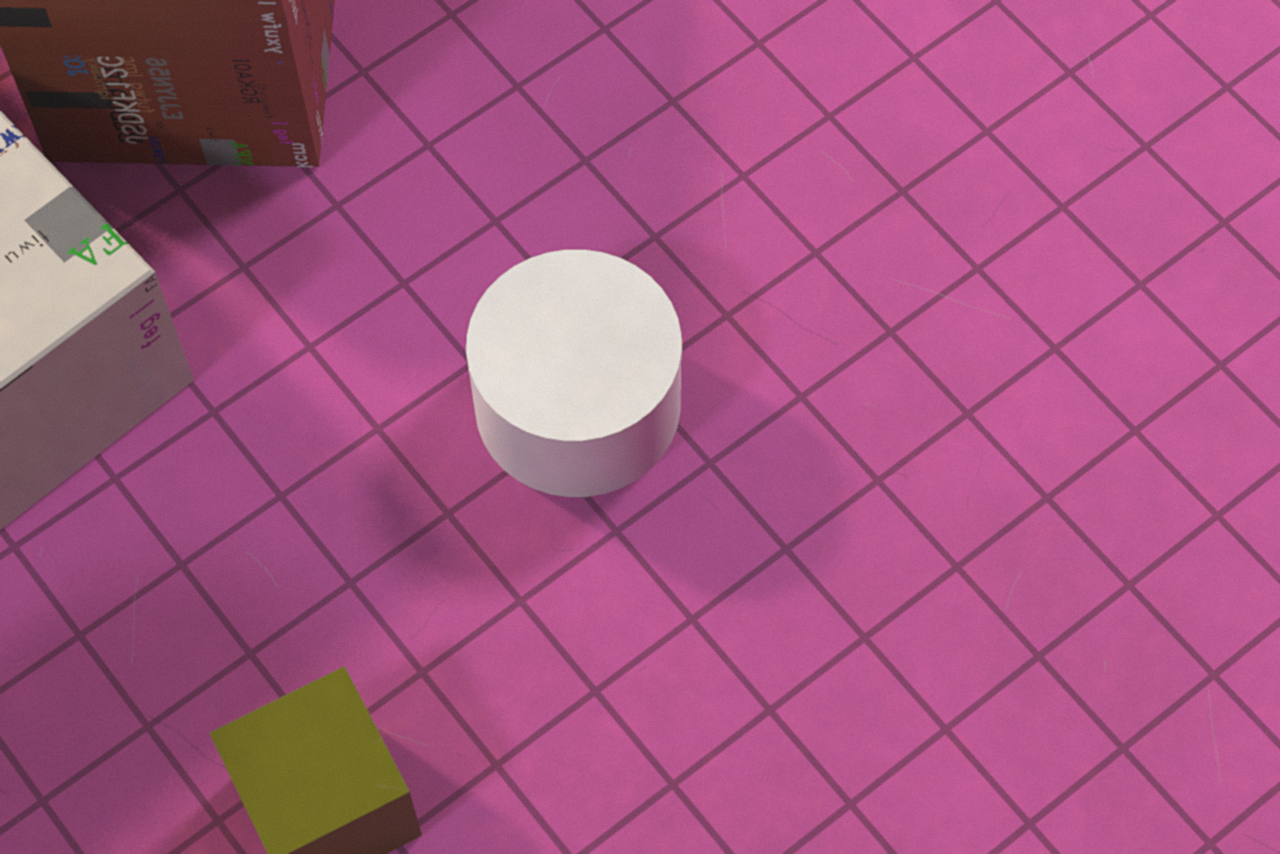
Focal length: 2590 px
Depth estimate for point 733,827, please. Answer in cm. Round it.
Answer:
54 centimetres
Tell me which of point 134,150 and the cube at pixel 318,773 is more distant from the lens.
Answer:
point 134,150
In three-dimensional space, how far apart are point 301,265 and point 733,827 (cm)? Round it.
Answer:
17 centimetres
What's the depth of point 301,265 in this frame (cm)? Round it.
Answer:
60 centimetres
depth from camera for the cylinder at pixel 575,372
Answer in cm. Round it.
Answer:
55 centimetres
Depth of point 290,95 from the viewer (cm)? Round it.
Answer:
58 centimetres
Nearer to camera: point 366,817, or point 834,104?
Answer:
point 366,817
